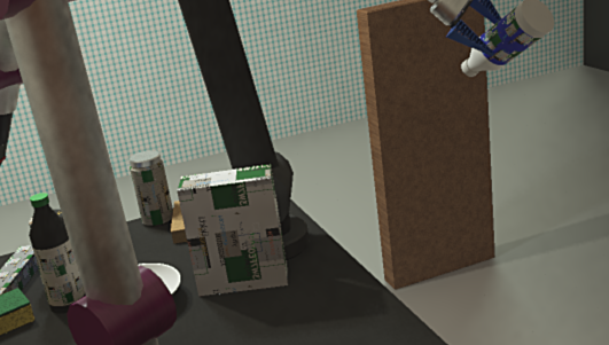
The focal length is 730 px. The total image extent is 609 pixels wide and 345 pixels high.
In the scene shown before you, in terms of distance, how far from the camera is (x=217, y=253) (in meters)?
1.205

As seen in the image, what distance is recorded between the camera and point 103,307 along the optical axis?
823 millimetres

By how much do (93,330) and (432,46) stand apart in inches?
68.46

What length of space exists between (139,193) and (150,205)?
35 millimetres

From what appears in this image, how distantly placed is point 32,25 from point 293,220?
2.464 ft

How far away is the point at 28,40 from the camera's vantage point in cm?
72.2

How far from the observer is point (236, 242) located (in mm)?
1198

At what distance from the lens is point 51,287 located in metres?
1.215

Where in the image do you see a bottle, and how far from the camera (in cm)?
(54, 256), 119.4 cm

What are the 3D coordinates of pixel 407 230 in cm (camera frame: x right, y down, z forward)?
(34.7, 19.8, 251.6)

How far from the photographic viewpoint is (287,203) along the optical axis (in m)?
1.273

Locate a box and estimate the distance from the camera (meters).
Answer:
[12,274], 1.316 meters

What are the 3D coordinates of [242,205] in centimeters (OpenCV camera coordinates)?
(-10.0, 5.4, 117.5)

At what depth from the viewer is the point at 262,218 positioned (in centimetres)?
118.4

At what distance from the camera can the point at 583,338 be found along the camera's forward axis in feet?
7.265
